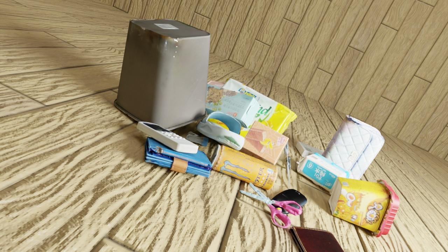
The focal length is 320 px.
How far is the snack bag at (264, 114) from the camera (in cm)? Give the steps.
Opposite edges: (206, 92), (297, 117)
Actual span parallel to the image plane ≈ 27.7 cm
Apparent span = √((297 - 206)² + (117 - 92)²) = 94 px
Distance from the camera = focal length · actual span / apparent span = 320 · 27.7 / 94 = 94.3 cm
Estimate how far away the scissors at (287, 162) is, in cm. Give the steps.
Opposite edges: (285, 146), (290, 188)
Actual span parallel to the image plane ≈ 11.4 cm
Apparent span = √((290 - 285)² + (188 - 146)²) = 42 px
Distance from the camera = focal length · actual span / apparent span = 320 · 11.4 / 42 = 86.9 cm
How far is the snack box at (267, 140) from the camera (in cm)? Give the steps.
Opposite edges: (246, 135), (281, 153)
Actual span parallel to the image plane ≈ 10.0 cm
Apparent span = √((281 - 246)² + (153 - 135)²) = 39 px
Distance from the camera = focal length · actual span / apparent span = 320 · 10.0 / 39 = 82.1 cm
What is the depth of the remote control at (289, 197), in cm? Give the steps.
Opposite edges: (281, 212), (307, 199)
Actual span parallel to the image plane ≈ 6.2 cm
Apparent span = √((307 - 281)² + (212 - 199)²) = 29 px
Distance from the camera = focal length · actual span / apparent span = 320 · 6.2 / 29 = 68.4 cm
